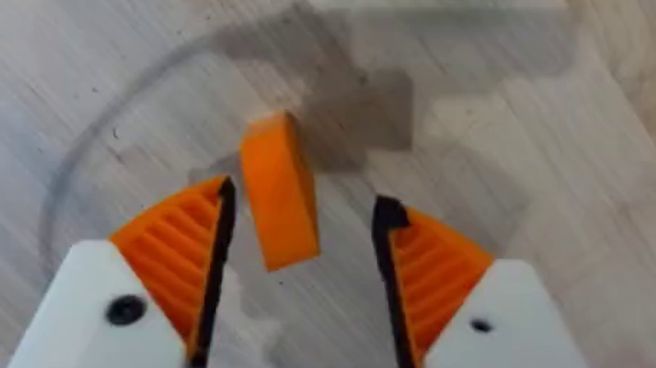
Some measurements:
> How far is point <255, 153> from me, looking through this camera, in metres?
0.210 m.
> What's the 3D distance point <642, 247> to point <530, 140>, in metres?
0.086 m.
> What depth would a depth sensor at the camera report for point <364, 265>, in metres?
0.277 m.
> Find the depth of point <196, 66>. I need it in metres.
0.244 m.
> Depth to point <653, 43>, please. I need it in metres.
0.253 m.
> Tell me how far into the scene point <642, 247> sits, measured from the camera. I need it in metres.
0.283 m.
> Give me the depth of point <530, 140>. I need it in metres.
0.263 m.
